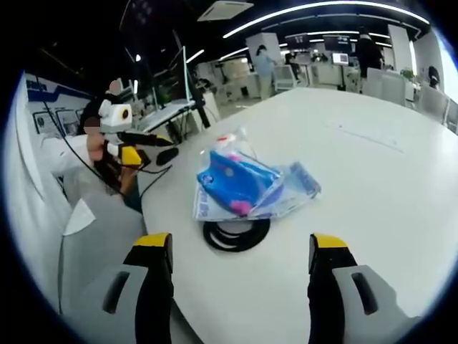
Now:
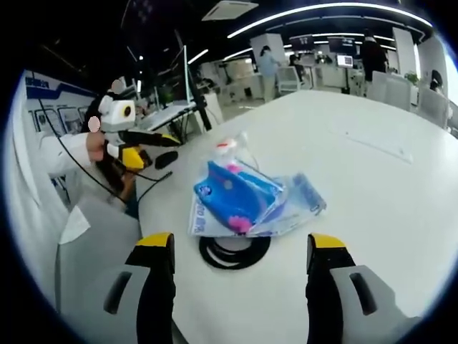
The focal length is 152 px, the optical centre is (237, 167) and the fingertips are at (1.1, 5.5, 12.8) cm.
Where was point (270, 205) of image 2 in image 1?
[268, 187]
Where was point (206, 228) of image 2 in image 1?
[209, 214]
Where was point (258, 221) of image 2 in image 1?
[258, 203]
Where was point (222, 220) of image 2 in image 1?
[225, 205]
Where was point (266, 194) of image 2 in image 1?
[265, 178]
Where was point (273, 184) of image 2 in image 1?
[271, 171]
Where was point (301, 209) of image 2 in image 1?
[298, 193]
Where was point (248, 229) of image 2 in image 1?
[249, 211]
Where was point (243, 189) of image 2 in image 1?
[244, 175]
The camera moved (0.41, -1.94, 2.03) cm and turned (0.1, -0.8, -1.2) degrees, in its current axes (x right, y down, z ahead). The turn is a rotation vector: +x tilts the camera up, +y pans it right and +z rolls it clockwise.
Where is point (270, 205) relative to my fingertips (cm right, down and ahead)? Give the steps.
In image 1: (268, 187)
Lens distortion: small
Corrected for the turn = (268, 187) rotated by (-0.1, 0.8, 1.2) degrees = (270, 188)
Parallax in y = 188 - 205 = -17 px
Pixels from centre = 188 - 167 = 21 px
Depth = (focal length · move down - pixels from centre · move ahead) / parallax = (152 · (-1.94) - 21 · 2.03) / (-17) = (-294.88 - 42.63) / (-17) = -337.51 / (-17) = 19.9 cm
Right of the camera ≈ 4.5 cm
Down from the camera ≈ 5.2 cm
Offset = (right, down, depth) - fingertips = (4.5, 5.2, 19.9) - (1.1, 5.5, 12.8) = (3.4, -0.3, 7.1) cm
If I closed now, would that point be between the fingertips? no
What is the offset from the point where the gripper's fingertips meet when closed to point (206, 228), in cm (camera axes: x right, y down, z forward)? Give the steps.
In image 1: (209, 214)
Lens distortion: too large to triangulate
Estimated depth ≈ 21.4 cm
Right of the camera ≈ -4.7 cm
Down from the camera ≈ 9.4 cm
Offset = (right, down, depth) - fingertips = (-4.7, 9.4, 21.4) - (1.1, 5.5, 12.8) = (-5.8, 3.9, 8.6) cm
If I closed now, would that point be between the fingertips? no
